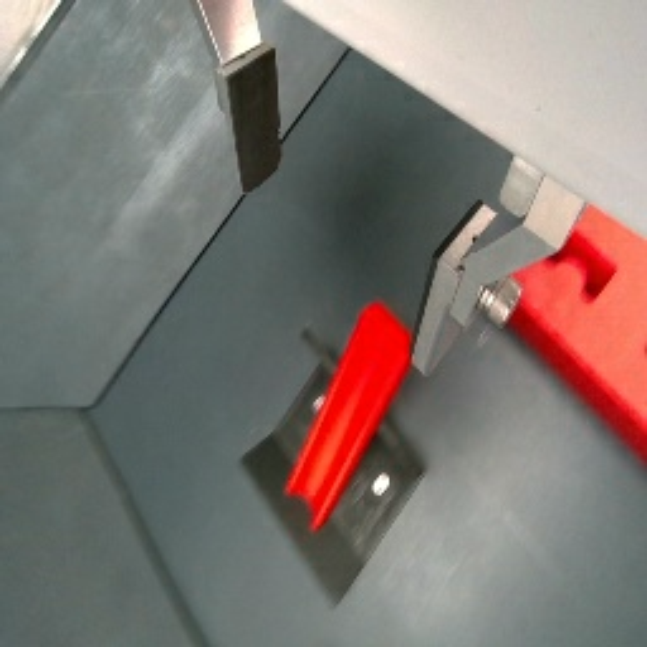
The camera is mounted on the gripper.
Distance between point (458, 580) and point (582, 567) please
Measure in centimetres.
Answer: Roughly 9.0 centimetres
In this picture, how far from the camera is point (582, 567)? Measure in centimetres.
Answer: Roughly 29.5 centimetres
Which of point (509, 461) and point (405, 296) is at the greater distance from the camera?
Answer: Point (405, 296)
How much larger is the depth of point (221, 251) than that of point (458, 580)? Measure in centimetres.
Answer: Roughly 12.4 centimetres
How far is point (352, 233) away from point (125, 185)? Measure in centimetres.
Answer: Roughly 23.8 centimetres
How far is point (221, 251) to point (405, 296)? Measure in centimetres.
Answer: Roughly 20.6 centimetres
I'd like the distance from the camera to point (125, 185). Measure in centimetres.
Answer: Roughly 40.5 centimetres
